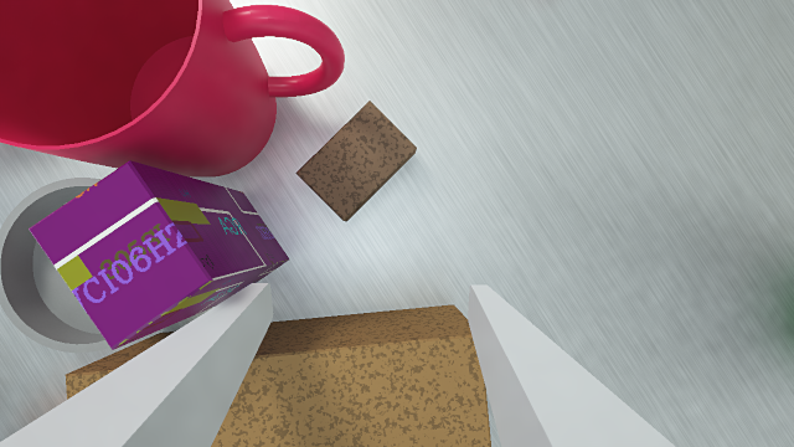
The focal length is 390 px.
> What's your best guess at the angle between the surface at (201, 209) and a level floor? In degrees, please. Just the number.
90
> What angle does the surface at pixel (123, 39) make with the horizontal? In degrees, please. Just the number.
84
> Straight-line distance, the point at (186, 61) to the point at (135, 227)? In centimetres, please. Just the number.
5
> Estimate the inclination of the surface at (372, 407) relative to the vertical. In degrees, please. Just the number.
90
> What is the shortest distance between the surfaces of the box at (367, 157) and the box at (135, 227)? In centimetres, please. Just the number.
3
